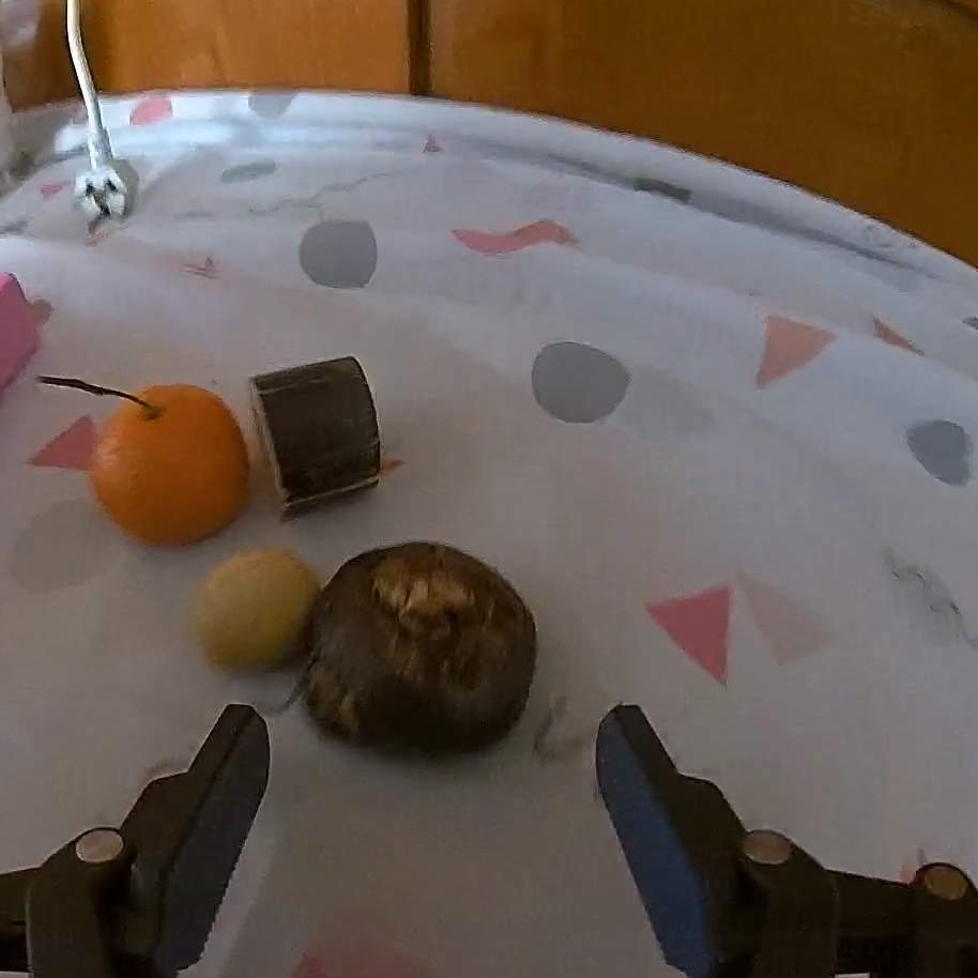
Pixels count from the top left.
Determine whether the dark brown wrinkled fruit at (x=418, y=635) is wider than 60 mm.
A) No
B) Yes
A)
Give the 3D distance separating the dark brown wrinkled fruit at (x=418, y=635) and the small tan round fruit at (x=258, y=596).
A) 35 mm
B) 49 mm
A)
